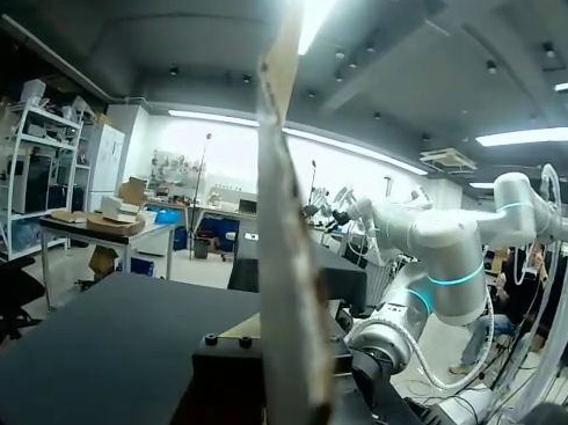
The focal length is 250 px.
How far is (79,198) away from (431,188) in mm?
7132

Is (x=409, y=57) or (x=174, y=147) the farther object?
(x=174, y=147)

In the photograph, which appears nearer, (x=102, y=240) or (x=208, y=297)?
(x=208, y=297)

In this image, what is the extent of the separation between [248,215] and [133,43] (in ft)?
11.909

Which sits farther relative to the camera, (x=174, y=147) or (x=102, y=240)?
(x=174, y=147)

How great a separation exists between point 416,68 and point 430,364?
135.03 inches

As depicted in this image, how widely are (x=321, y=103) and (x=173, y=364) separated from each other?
178.42 inches

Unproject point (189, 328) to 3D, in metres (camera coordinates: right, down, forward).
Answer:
(-0.203, 0.250, 0.458)

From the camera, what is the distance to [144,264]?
6.234 feet

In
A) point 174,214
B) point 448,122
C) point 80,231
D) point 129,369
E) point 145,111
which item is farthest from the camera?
point 145,111

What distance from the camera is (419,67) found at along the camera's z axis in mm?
2497

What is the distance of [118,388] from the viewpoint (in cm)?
22.3

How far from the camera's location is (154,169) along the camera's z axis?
4338 mm

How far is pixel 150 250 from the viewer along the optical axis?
3.304 m

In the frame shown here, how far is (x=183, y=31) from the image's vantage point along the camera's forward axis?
247.3 centimetres

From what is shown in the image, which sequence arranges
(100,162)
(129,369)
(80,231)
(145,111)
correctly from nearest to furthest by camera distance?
(129,369), (80,231), (100,162), (145,111)

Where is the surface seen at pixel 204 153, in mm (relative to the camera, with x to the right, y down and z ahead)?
(-1546, -1182, 4546)

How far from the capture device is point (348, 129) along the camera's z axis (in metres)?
4.730

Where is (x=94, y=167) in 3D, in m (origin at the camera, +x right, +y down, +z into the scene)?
(-2.772, -0.727, 2.769)

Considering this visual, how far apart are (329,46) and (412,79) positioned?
1279mm

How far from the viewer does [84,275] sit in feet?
6.179

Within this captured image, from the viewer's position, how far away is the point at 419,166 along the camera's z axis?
5081mm

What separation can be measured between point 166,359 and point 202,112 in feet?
15.088
